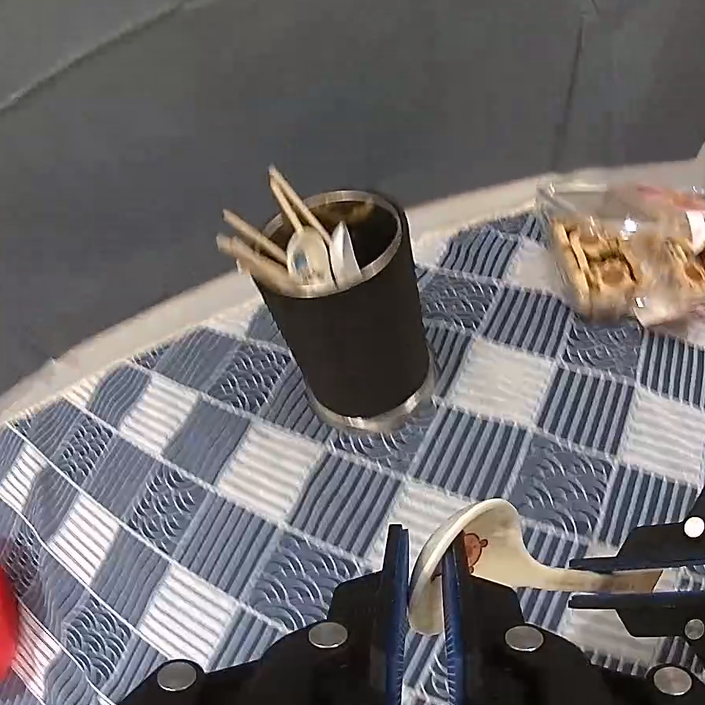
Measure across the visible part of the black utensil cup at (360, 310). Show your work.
True size ≈ 9.9 cm
Endpoints: (277, 325), (419, 301)
Apparent size = √((419 - 277)² + (325 - 301)²) = 144 px
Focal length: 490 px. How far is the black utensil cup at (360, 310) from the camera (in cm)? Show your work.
Depth = focal length · true size / apparent size = 490 · 9.9 / 144 = 33.7 cm
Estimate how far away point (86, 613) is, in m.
0.344
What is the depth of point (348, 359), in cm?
32.5
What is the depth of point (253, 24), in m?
0.285
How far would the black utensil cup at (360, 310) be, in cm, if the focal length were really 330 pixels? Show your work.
Depth = focal length · true size / apparent size = 330 · 9.9 / 144 = 22.7 cm
